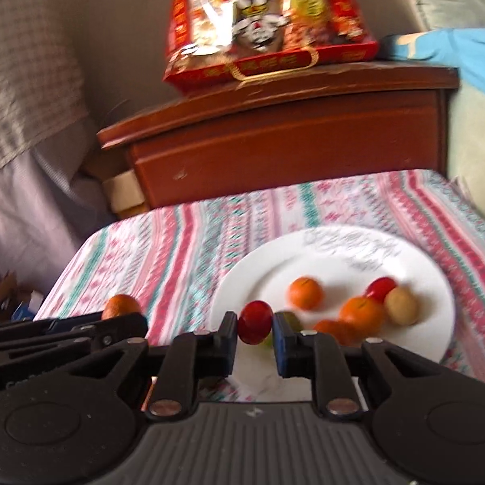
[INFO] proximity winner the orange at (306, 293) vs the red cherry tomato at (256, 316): The red cherry tomato.
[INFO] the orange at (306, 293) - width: 1.1 in.
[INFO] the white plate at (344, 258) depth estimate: 11.4 in.
